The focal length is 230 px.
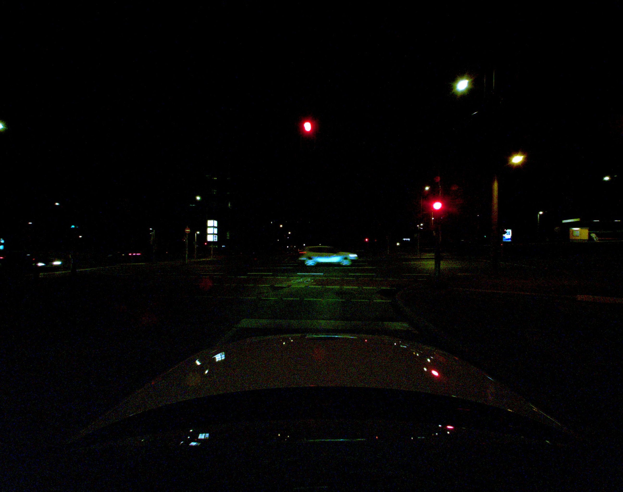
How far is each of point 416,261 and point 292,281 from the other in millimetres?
14360

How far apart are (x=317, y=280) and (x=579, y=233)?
41689 mm

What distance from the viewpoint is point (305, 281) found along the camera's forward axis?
10.5 metres

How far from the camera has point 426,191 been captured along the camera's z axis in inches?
1923

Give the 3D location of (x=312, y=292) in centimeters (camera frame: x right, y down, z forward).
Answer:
(-10, 161, 803)

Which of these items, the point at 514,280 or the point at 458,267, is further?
the point at 458,267

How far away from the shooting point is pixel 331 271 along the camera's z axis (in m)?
14.7

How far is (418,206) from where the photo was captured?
48.4 m

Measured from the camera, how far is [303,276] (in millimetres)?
12135

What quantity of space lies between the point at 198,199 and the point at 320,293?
6189 cm

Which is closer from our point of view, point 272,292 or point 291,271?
point 272,292

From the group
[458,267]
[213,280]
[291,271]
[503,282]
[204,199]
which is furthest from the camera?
[204,199]

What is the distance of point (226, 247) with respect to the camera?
54870 millimetres

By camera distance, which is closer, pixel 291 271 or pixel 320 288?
pixel 320 288

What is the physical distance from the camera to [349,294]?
301 inches

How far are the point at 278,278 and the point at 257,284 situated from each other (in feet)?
6.65

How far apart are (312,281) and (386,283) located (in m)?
3.17

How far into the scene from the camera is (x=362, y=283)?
9871 millimetres

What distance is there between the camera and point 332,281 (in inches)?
407

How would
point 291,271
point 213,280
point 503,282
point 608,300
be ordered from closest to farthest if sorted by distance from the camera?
point 608,300 < point 503,282 < point 213,280 < point 291,271

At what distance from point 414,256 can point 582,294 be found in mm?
20467

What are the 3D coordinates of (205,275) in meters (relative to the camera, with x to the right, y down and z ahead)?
(-6.08, 1.69, 12.81)

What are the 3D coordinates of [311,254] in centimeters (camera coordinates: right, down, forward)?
(-31, 73, 1799)
